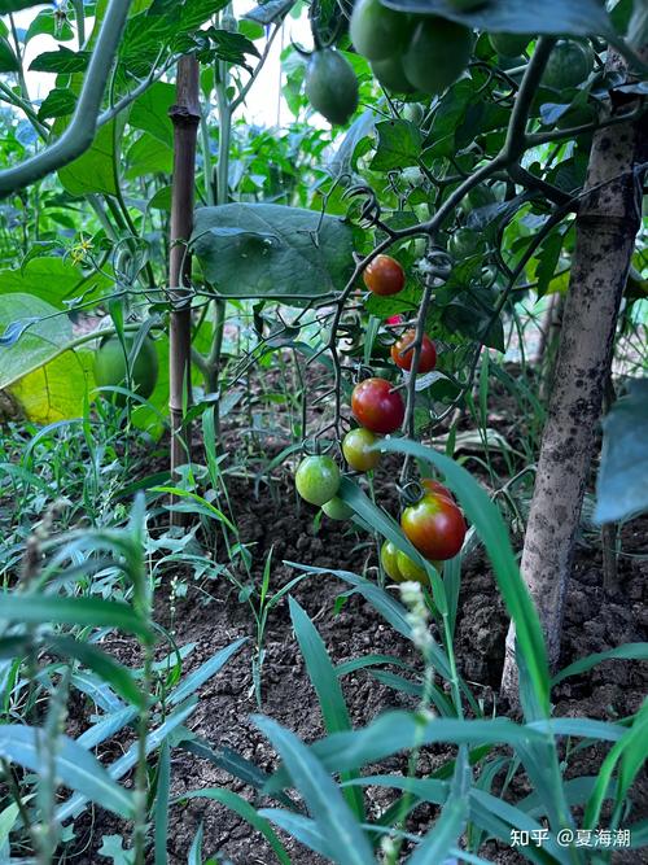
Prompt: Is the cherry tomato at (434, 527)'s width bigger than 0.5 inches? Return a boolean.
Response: True

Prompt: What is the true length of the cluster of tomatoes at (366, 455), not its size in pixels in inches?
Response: 6.9

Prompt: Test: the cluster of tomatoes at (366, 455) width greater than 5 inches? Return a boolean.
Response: False

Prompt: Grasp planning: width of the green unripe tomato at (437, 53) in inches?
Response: 1.2

